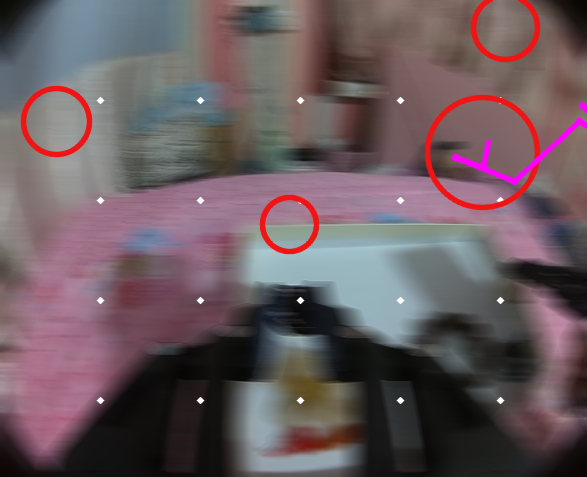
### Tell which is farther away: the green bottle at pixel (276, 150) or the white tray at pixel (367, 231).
green bottle

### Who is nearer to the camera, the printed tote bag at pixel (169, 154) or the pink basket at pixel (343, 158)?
printed tote bag

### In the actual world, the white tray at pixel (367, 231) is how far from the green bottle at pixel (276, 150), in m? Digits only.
0.733

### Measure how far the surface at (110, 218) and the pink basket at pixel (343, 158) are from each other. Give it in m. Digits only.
0.824

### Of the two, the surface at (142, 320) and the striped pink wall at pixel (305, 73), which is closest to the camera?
surface at (142, 320)

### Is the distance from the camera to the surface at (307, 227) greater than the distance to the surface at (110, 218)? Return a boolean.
false

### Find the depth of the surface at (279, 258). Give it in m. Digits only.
0.223

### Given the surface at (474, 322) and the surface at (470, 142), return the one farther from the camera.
surface at (470, 142)

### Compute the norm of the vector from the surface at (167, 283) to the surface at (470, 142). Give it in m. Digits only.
1.255

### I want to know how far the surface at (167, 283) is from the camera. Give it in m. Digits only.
0.194

